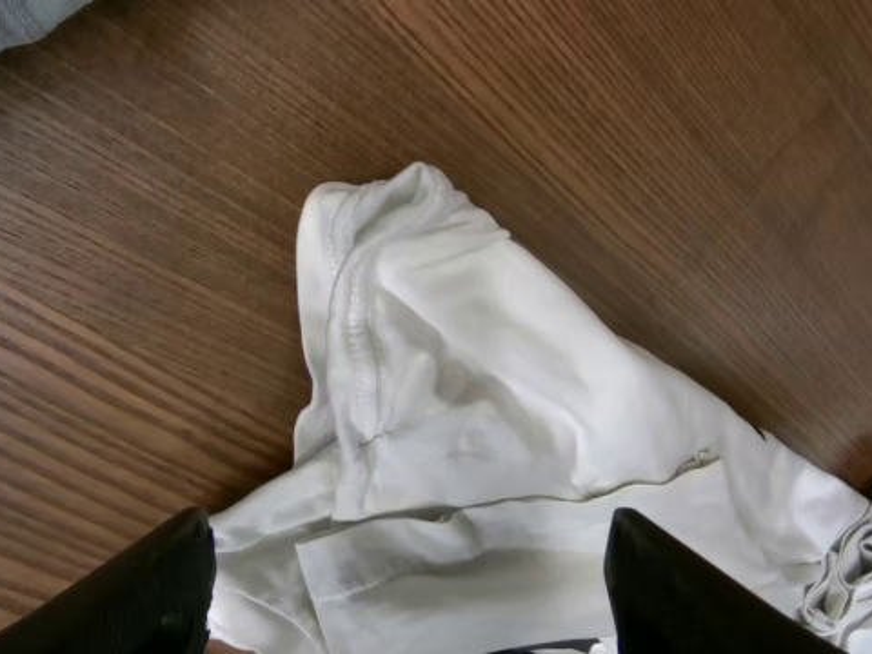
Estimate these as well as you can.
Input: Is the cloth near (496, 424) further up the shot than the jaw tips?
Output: Yes.
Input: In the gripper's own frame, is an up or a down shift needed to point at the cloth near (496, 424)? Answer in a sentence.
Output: Move the gripper down.
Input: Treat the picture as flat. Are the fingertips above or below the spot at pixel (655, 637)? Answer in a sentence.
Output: The fingertips appear above the spot at pixel (655, 637) in the picture.
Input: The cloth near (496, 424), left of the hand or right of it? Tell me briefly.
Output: Going by the photo, right.
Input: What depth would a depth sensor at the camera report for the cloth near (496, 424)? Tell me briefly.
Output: 8.2 inches or so.
